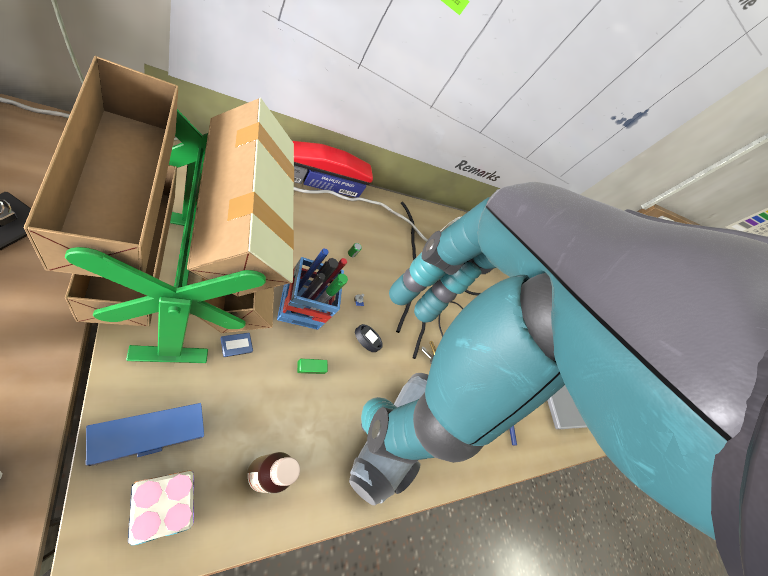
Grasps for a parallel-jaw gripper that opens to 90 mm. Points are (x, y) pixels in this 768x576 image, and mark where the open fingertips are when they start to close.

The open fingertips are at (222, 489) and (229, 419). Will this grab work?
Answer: No

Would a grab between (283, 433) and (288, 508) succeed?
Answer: Yes

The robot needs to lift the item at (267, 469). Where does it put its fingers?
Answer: [[270, 508], [274, 438]]

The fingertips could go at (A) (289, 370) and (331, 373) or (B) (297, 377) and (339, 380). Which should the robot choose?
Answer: A

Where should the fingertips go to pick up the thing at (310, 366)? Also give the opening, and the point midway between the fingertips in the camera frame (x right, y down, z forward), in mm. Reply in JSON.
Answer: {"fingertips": [[311, 354], [311, 381]], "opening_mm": 42, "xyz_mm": [-114, 125, 549]}

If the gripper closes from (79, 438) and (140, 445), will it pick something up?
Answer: No

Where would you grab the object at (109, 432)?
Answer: [[147, 406], [150, 464]]

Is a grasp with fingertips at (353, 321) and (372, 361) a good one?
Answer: Yes

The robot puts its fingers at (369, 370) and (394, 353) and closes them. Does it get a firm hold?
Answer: No

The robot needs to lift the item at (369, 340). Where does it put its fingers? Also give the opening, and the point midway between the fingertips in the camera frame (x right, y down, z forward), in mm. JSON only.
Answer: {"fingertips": [[353, 322], [378, 356]], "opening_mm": 74, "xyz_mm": [-31, 92, 619]}

